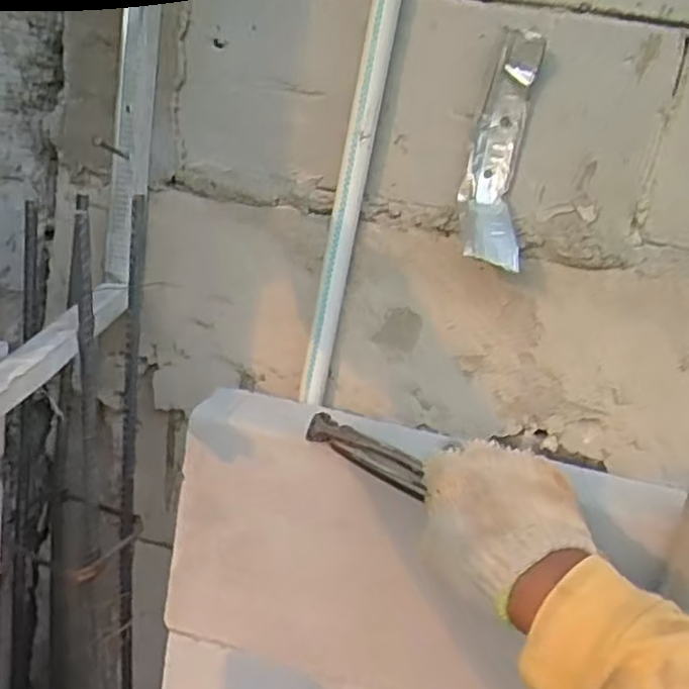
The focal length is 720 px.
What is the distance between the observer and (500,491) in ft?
1.429

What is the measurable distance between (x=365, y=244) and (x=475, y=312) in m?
0.106

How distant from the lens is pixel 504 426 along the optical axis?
605mm

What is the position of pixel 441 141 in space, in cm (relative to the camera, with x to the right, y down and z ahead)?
(7.6, -15.9, 56.4)

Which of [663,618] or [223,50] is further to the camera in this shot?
[223,50]

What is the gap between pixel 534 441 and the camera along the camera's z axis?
0.603 m

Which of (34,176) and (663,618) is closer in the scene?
(663,618)

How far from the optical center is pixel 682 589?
1.541 ft

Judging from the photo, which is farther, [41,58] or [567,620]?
[41,58]

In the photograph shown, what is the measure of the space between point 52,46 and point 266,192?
0.216 meters

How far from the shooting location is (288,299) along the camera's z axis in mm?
621

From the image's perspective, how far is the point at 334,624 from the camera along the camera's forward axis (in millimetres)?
566

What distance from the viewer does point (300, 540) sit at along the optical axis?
0.555 m

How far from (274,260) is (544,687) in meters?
0.385

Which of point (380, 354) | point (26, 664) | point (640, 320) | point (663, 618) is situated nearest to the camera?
point (663, 618)

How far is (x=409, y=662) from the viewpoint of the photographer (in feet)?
1.845

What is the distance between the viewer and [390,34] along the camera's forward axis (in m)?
0.535

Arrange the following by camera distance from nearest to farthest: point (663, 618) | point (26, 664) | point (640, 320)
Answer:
point (663, 618)
point (640, 320)
point (26, 664)

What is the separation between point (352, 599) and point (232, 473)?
0.443 feet

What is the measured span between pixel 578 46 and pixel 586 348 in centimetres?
22.6

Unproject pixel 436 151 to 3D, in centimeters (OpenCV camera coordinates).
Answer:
(7.3, -15.3, 56.7)

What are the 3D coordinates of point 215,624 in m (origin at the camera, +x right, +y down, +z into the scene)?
(-0.105, 0.229, 0.588)

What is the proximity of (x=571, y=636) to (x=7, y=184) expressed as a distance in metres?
0.540
